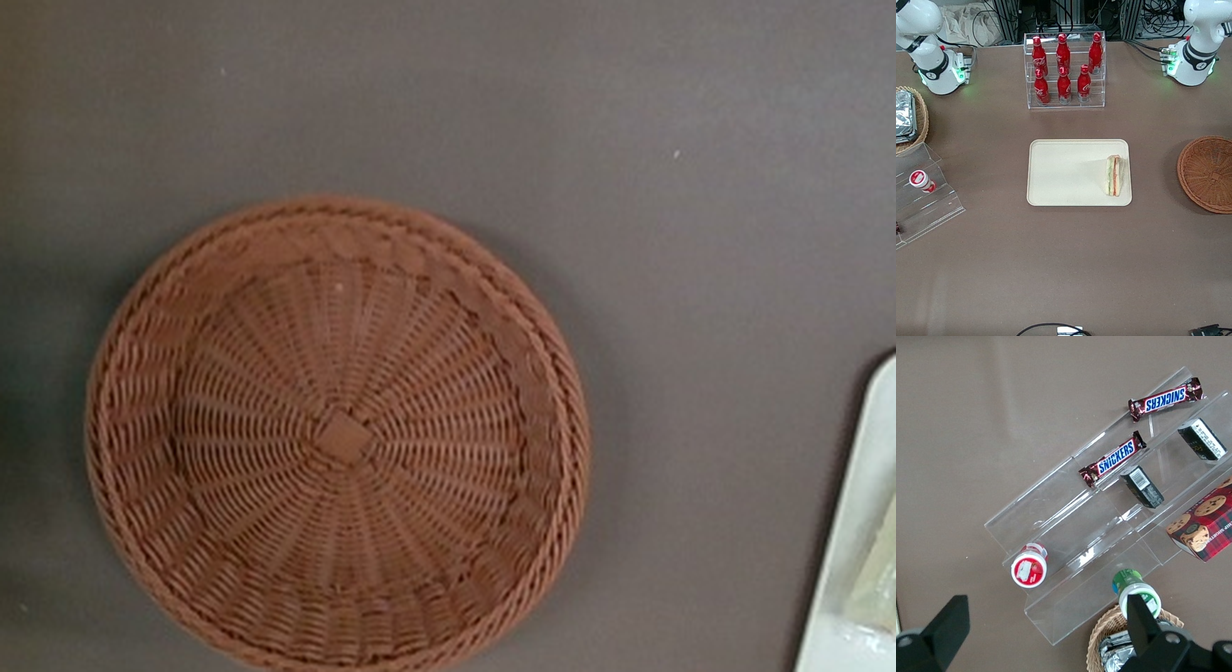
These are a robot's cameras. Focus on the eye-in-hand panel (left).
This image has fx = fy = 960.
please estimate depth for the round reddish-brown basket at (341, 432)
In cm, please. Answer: about 58.9 cm
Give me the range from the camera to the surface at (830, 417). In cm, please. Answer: about 57.4 cm
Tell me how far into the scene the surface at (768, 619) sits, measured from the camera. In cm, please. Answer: about 60.0 cm
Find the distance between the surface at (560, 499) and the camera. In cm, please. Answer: about 53.8 cm
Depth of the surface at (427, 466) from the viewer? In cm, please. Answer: about 58.5 cm
